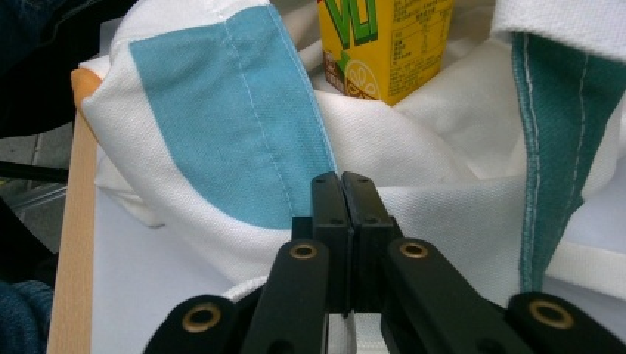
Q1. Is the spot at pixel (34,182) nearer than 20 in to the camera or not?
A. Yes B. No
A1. B.

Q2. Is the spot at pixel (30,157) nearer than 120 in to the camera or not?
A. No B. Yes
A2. B.

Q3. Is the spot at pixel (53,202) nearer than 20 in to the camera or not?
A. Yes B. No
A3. B.

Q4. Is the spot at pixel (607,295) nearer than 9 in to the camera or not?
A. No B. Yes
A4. B.

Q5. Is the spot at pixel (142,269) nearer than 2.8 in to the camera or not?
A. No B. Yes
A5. A.

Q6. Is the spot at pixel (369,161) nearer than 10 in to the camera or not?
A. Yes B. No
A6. A.

